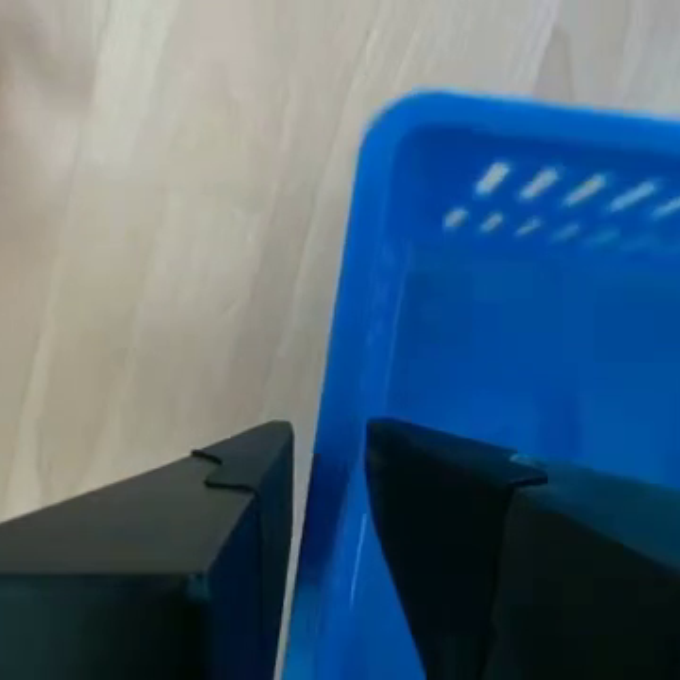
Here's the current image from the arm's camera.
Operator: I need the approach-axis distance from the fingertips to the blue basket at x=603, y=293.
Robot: 4.4 cm.
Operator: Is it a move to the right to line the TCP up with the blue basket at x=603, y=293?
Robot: Yes.
